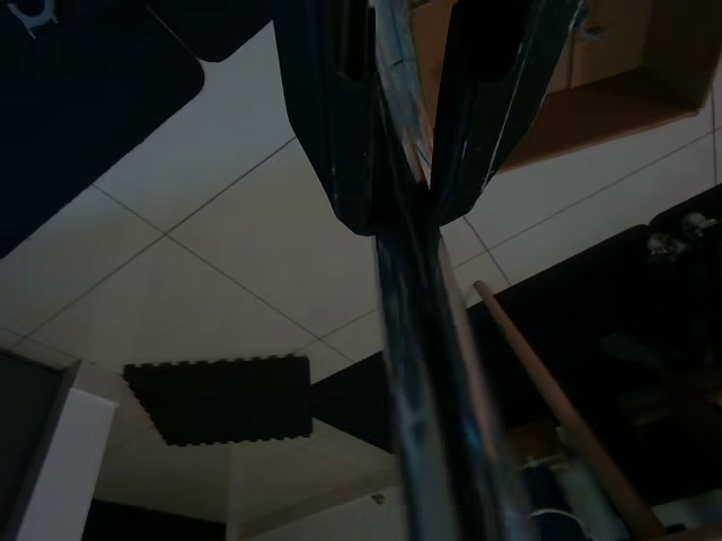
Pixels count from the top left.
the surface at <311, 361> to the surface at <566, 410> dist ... 663 mm
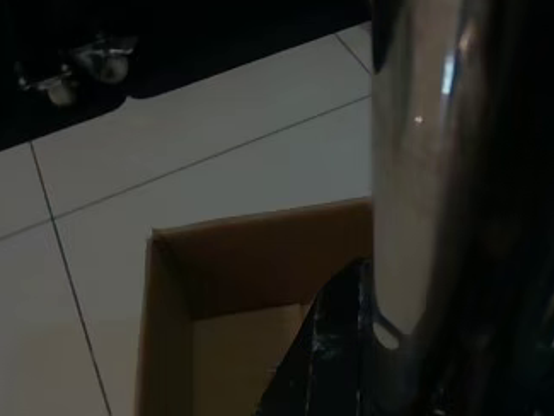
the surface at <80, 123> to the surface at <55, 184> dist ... 124 mm
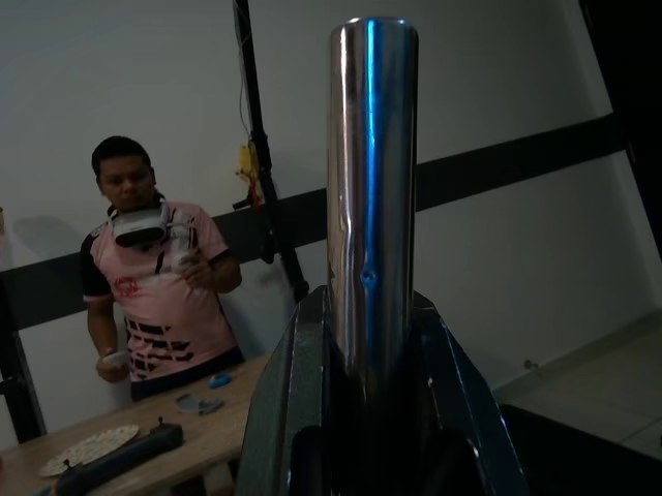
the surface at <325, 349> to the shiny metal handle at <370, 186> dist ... 30 mm
